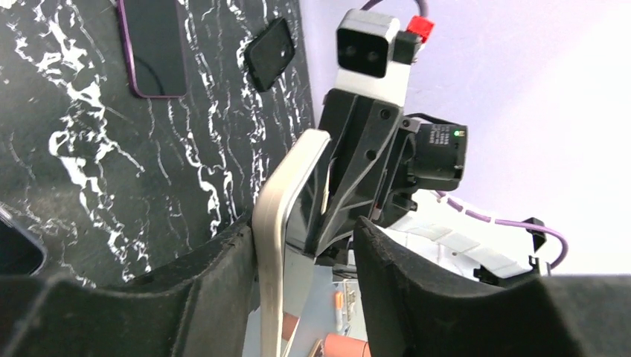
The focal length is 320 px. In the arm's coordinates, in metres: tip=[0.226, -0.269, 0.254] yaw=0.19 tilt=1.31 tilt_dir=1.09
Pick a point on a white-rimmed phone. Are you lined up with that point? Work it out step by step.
White-rimmed phone: at (290, 206)
Going straight down, the gripper lands at: (19, 202)
Gap right in the image ≈ -0.023 m (measured in the arm's xy plane; from this camera angle, the point appears right of the landing spot)
Gap up in the image ≈ 0.008 m
Image right, in the arm's axes = (cos(yaw), sin(yaw)) = (cos(0.19), sin(0.19)) = (0.982, 0.189)
Image up, in the arm's axes = (-sin(yaw), cos(yaw)) = (-0.189, 0.982)
Move = gap right · image right + gap up · image up = -0.023 · (0.982, 0.189) + 0.008 · (-0.189, 0.982) = (-0.024, 0.004) m
Goal = tip + move = (0.226, -0.269) + (-0.024, 0.004) = (0.202, -0.265) m
Length of the move = √((-0.024)² + 0.004²) = 0.024 m
Lined up (within 0.02 m)? 0.024 ≥ 0.02, so no
